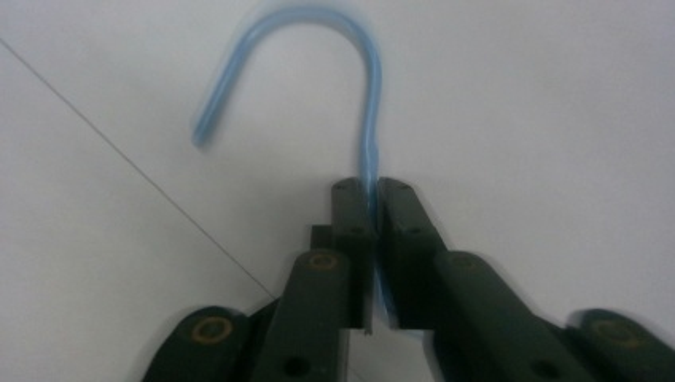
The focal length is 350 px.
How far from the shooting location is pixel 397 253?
7.2cm

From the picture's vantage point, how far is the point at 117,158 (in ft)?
0.377

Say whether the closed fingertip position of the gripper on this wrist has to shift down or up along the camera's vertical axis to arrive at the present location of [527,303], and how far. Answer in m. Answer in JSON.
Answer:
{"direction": "down", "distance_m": 0.030}

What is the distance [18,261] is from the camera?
0.380 feet

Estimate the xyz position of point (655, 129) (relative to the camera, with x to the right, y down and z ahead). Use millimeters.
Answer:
(102, -19, 110)

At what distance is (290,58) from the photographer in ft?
0.371

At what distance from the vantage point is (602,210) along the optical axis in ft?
0.363

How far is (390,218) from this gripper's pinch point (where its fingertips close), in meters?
0.034

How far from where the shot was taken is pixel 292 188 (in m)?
0.113

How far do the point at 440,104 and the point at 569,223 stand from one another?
0.186ft

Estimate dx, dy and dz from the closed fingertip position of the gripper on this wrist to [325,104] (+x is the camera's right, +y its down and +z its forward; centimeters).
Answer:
(-1.3, -3.5, 0.0)

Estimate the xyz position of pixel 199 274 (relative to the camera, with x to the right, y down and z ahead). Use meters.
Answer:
(-0.045, 0.028, 0.114)

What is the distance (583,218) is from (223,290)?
0.119 metres

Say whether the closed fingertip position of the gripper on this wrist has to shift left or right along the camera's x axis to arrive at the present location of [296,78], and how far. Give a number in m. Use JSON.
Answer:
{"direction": "left", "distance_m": 0.022}

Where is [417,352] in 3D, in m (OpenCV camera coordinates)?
(0.026, 0.053, 0.112)

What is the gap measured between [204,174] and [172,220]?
19mm

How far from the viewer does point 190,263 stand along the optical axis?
0.114 meters

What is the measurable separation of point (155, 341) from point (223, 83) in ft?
0.291

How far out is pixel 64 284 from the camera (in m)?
0.115

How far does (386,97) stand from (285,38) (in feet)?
0.125

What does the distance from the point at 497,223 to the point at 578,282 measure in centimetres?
3.2

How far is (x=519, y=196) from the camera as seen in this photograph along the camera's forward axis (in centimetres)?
11.1
